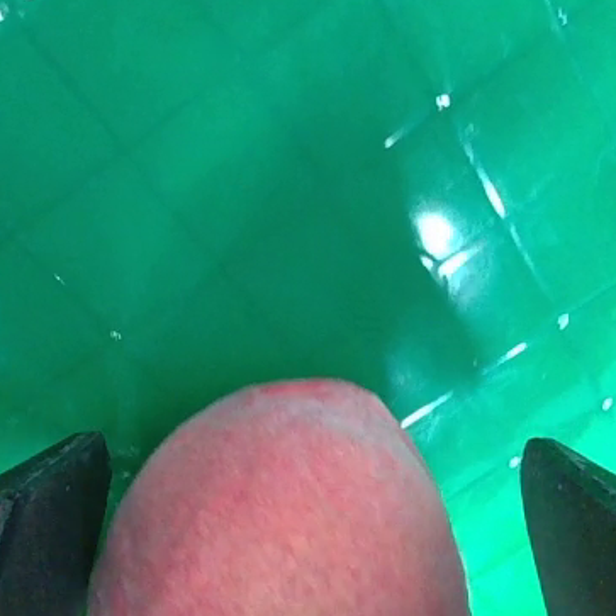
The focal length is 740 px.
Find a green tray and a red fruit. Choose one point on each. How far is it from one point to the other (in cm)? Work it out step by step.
Green tray: at (9, 196), depth ~ 13.0 cm
Red fruit: at (279, 611), depth ~ 12.3 cm
Gap across the image ~ 8.6 cm
Depth gap = 13.0 - 12.3 = 0.7 cm
Straight-line distance = sqrt(gap across the image**2 + depth gap**2) = sqrt(8.6**2 + 0.7**2) = 8.6 cm
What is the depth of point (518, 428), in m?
0.173
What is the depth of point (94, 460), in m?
0.142
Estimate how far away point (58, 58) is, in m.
0.121
